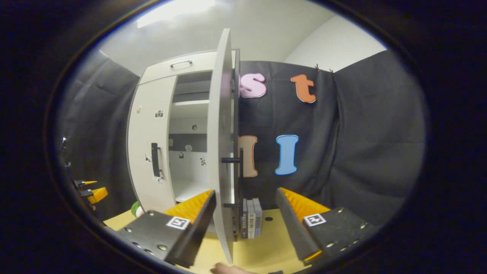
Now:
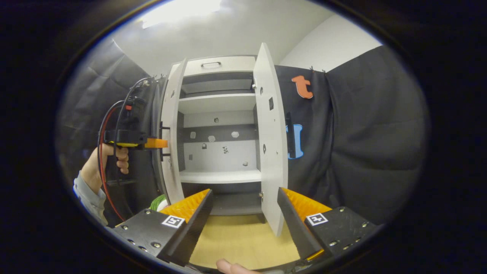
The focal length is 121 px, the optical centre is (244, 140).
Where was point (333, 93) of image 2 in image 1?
[339, 98]
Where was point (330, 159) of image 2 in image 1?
[328, 176]
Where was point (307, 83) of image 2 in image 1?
[310, 84]
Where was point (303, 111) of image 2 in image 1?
[303, 118]
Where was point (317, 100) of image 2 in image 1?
[321, 106]
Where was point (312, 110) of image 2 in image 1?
[313, 118]
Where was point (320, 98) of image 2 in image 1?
[324, 103]
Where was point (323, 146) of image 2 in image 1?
[322, 159]
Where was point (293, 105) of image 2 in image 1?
[290, 110]
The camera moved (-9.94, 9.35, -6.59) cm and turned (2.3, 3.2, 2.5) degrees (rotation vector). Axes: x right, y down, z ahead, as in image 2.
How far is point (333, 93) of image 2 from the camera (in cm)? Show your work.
Match in image 1: (339, 98)
Lens distortion: too large to triangulate
Estimated depth ≈ 72.8 cm
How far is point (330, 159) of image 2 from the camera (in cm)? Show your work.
Match in image 1: (328, 176)
Lens distortion: too large to triangulate
Estimated depth ≈ 74.1 cm
